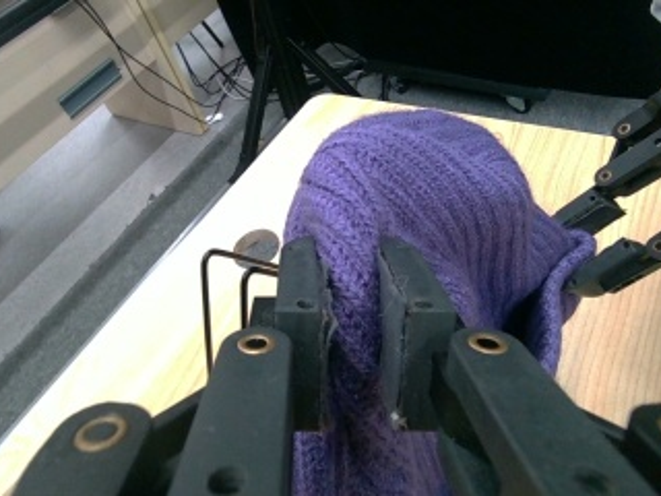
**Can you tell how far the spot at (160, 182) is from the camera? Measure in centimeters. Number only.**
147.6

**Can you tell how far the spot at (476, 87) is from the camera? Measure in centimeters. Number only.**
137.8

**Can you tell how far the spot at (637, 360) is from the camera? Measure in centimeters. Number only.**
31.3

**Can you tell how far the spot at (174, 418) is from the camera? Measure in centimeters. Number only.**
6.4

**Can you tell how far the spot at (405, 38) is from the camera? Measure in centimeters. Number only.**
138.5

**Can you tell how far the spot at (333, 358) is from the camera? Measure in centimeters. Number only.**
9.4

